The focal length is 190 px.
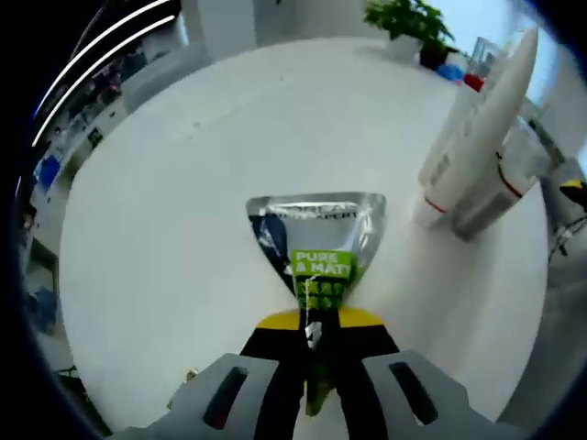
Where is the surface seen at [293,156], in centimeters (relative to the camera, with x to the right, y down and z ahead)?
(-2.1, -7.6, 20.2)

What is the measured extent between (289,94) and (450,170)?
295 mm

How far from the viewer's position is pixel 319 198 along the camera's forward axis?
0.150 metres

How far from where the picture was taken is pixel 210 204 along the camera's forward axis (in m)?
0.174

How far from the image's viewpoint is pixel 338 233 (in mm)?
135

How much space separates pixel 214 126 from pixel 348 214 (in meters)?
0.251

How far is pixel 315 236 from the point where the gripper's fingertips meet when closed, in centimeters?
4.4

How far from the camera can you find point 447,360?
0.336 ft

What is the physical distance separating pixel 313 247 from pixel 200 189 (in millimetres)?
144

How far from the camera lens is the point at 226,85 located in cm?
34.0

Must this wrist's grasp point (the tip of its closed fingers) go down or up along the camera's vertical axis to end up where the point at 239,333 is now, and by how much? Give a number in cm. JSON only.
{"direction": "down", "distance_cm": 2.8}

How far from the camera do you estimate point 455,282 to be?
0.443 feet

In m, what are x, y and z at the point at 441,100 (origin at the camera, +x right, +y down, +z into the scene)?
(0.318, -0.308, 0.324)

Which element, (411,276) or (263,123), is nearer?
(411,276)

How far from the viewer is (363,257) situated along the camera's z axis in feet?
0.453

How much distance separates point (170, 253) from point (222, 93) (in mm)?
361

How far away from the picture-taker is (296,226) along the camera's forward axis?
0.138 m

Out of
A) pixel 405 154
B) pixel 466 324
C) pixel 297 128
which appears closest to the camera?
pixel 466 324

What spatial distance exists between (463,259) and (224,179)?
0.258 m

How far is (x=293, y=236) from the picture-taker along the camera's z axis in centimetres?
13.4

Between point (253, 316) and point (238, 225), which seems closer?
point (253, 316)

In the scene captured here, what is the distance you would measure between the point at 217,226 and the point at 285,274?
0.084 metres

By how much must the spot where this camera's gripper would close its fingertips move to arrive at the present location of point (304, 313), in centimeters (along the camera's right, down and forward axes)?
(-0.1, -0.5, -3.0)

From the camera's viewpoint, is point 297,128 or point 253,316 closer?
point 253,316

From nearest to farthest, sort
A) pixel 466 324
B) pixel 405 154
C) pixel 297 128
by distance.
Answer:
pixel 466 324 < pixel 405 154 < pixel 297 128

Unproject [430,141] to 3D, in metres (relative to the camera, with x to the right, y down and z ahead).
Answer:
(0.173, -0.123, 0.228)

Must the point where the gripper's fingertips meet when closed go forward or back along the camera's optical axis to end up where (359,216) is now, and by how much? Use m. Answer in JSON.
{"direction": "forward", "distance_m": 0.021}
